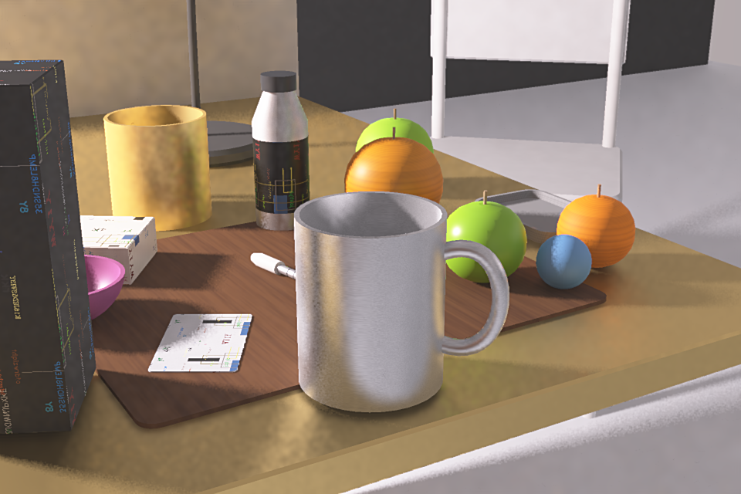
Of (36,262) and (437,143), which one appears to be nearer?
(36,262)

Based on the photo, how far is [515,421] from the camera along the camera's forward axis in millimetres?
582

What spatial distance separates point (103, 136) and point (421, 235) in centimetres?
75.7

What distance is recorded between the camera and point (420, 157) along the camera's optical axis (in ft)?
2.683

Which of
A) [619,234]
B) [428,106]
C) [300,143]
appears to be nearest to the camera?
[619,234]

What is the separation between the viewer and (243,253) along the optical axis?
798 millimetres

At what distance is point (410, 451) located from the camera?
547mm

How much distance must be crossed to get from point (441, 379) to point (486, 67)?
4627mm

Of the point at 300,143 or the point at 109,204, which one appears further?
the point at 109,204

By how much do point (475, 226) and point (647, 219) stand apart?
8.491 feet

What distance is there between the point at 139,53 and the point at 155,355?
777 millimetres

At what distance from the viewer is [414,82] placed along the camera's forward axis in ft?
15.960

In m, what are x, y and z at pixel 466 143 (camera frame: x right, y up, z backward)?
(0.213, 0.229, -2.207)

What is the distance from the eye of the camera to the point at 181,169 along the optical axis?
33.51 inches

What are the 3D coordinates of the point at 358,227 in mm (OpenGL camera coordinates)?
(-7, 12, -606)

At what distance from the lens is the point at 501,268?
555 millimetres

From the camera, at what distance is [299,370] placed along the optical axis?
58.6 cm
